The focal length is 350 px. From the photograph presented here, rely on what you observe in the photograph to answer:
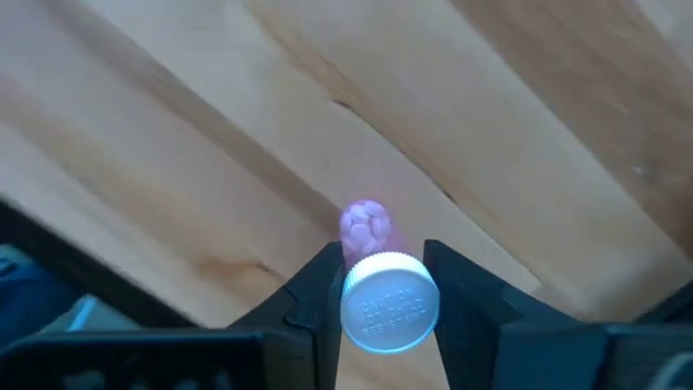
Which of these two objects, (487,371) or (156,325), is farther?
(156,325)

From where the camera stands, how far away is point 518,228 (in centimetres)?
15.6

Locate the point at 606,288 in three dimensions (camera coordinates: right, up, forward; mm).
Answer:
(122, -45, 167)

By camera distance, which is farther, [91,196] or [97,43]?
[91,196]

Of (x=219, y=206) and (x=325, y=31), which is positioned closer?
(x=325, y=31)

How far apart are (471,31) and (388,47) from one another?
0.031m

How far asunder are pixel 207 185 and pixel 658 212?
7.78 inches

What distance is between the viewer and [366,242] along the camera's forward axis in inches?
5.20

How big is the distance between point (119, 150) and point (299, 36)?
0.089 metres

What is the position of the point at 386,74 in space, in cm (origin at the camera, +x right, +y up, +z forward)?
(1.3, 4.6, 13.5)

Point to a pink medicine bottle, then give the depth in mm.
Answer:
(364, 225), 136 mm

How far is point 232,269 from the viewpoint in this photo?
16.4 cm

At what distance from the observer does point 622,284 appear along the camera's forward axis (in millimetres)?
166

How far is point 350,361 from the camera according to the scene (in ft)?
0.596

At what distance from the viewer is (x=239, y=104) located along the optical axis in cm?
13.9

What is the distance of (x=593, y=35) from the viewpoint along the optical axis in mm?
130

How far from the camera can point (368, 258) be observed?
0.087 m

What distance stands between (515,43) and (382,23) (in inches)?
1.99
